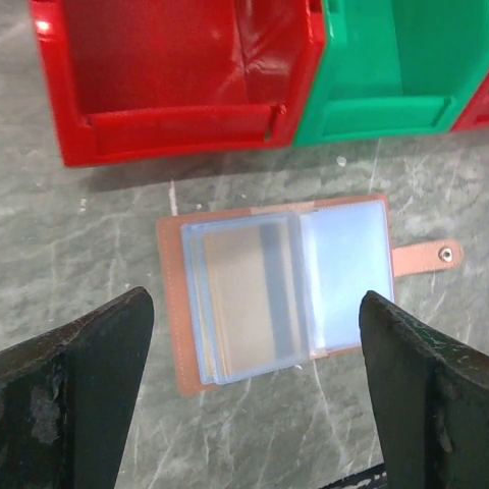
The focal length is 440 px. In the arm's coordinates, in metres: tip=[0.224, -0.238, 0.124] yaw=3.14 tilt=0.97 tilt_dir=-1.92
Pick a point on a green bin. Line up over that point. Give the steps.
Green bin: at (412, 51)
Spot straight below the gripper: (174, 277)
Error right in the image ≈ 0.156 m
Error up in the image ≈ 0.153 m
Image right, in the arm's axes = (cos(yaw), sin(yaw)) = (cos(3.14), sin(3.14)) = (-1.000, 0.002)
Image up, in the arm's axes = (-sin(yaw), cos(yaw)) = (-0.002, -1.000)
Move = error right × image right + error up × image up = 0.156 × (-1.000, 0.002) + 0.153 × (-0.002, -1.000) = (-0.156, -0.153) m
Target = tip + move = (0.224, -0.238) + (-0.156, -0.153) = (0.068, -0.391) m
Distance to move = √((-0.156)² + (-0.153)²) = 0.219 m
Lined up before moving (within 0.02 m)? 0.219 ≥ 0.02, so no
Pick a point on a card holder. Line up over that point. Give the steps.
Card holder: at (271, 269)
Spot straight below the gripper: (174, 277)
Error right in the image ≈ 0.059 m
Error up in the image ≈ 0.004 m
Image right, in the arm's axes = (cos(yaw), sin(yaw)) = (cos(3.14), sin(3.14)) = (-1.000, 0.002)
Image up, in the arm's axes = (-sin(yaw), cos(yaw)) = (-0.002, -1.000)
Move = error right × image right + error up × image up = 0.059 × (-1.000, 0.002) + 0.004 × (-0.002, -1.000) = (-0.059, -0.004) m
Target = tip + move = (0.224, -0.238) + (-0.059, -0.004) = (0.165, -0.242) m
Distance to move = √((-0.059)² + (-0.004)²) = 0.059 m
Lined up before moving (within 0.02 m)? 0.059 ≥ 0.02, so no
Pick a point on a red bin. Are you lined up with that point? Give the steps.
Red bin: at (178, 75)
Spot straight below the gripper: (174, 277)
Error right in the image ≈ 0.001 m
Error up in the image ≈ 0.115 m
Image right, in the arm's axes = (cos(yaw), sin(yaw)) = (cos(3.14), sin(3.14)) = (-1.000, 0.002)
Image up, in the arm's axes = (-sin(yaw), cos(yaw)) = (-0.002, -1.000)
Move = error right × image right + error up × image up = 0.001 × (-1.000, 0.002) + 0.115 × (-0.002, -1.000) = (-0.001, -0.115) m
Target = tip + move = (0.224, -0.238) + (-0.001, -0.115) = (0.223, -0.353) m
Distance to move = √((-0.001)² + (-0.115)²) = 0.115 m
Lined up (within 0.02 m)? 0.115 ≥ 0.02, so no
